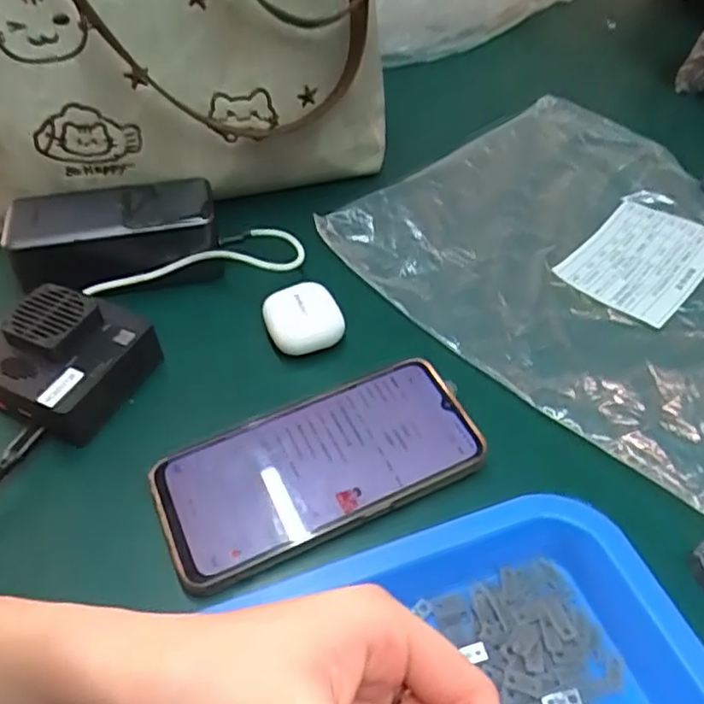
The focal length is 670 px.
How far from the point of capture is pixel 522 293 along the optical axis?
0.451 meters

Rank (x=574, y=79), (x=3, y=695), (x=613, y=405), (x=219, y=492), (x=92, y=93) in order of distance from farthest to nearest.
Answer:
(x=574, y=79) > (x=92, y=93) > (x=613, y=405) > (x=219, y=492) > (x=3, y=695)

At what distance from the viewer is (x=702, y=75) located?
0.629m

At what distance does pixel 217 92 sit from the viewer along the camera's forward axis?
461 millimetres

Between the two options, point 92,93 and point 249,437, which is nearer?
point 249,437

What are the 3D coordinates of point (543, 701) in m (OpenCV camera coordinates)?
(0.079, 0.144, 0.278)

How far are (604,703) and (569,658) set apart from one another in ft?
0.068

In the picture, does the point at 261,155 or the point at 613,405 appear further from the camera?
the point at 261,155

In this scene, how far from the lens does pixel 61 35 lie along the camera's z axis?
0.415 metres

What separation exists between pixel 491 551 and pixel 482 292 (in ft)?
0.654

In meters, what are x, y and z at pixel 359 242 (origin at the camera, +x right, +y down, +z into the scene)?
(0.005, -0.078, 0.480)

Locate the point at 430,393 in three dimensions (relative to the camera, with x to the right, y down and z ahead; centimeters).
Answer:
(4.4, 2.3, 37.7)

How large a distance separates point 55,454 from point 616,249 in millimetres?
389

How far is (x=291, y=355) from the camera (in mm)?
419

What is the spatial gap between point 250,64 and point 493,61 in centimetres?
37.9

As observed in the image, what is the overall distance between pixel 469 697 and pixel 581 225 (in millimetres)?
385

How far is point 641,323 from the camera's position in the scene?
17.06 inches

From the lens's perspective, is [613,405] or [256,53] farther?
[256,53]

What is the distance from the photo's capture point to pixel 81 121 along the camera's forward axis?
0.436m

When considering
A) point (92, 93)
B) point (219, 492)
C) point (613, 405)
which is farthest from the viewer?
point (92, 93)

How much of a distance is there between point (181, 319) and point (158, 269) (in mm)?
36

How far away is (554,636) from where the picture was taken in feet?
0.965

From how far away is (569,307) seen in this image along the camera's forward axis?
1.454 feet
